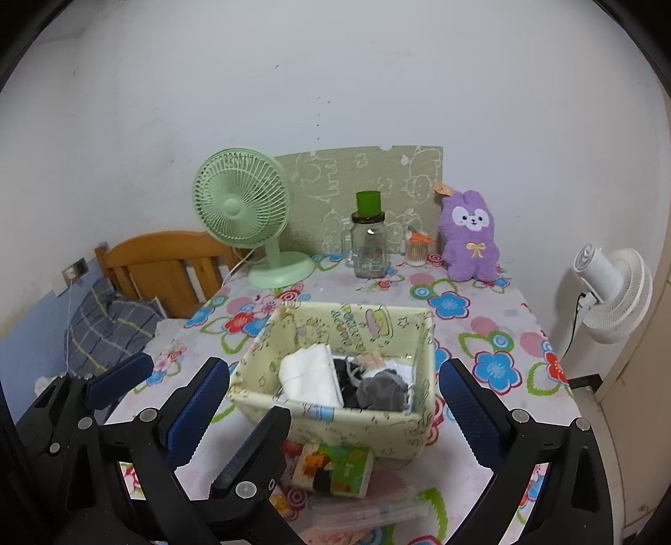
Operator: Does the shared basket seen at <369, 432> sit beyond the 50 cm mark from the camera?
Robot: nope
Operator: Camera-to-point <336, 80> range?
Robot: around 47.2 cm
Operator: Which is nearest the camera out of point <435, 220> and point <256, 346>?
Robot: point <256, 346>
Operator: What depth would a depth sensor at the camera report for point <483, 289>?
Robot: around 48.2 cm
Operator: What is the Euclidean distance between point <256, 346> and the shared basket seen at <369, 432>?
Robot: around 15.7 cm
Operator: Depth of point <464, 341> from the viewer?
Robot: around 36.9 cm
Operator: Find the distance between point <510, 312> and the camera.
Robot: around 40.4 cm
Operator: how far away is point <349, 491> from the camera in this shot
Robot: around 18.1 cm
